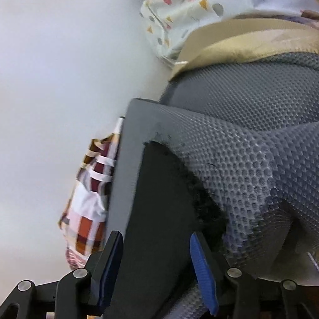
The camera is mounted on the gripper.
Give me the range from the camera to the gold-trimmed cover seen at (266, 45). In mm, please. A rough figure will do.
199 millimeters

Determine whether point (306, 200) or point (101, 304) is closer to the camera.
Point (101, 304)

Length of the straight line joining point (221, 180) and the gold-trimmed cover seen at (266, 45)? In mm, please. A rough figure will do.
204 millimeters

Estimate how far from the lens point (295, 78) is. In mm, please. A rough figure will do.
173 millimeters

Can you tell me which is farther away, point (197, 84) or point (152, 51)?
Point (152, 51)

Estimate the camera's range to point (221, 180). In mm, please. A rough figure will do.
148 millimeters

How far apart, point to point, are point (25, 80) and point (197, 84)? In mm, please. A rough figure will do.
667 millimeters

What's the distance from my viewpoint to point (25, 80)? In mm, please. A rough figure will do.
589 millimeters

